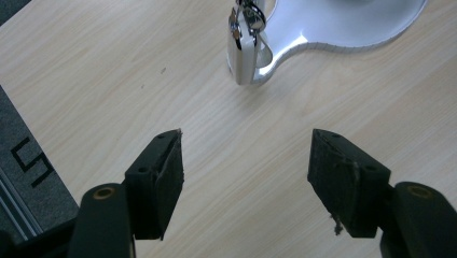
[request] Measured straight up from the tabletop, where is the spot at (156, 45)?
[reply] It's 0.000 m up.
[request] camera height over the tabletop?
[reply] The camera is at 0.275 m.
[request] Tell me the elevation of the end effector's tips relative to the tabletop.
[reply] The tips are 0.161 m up.
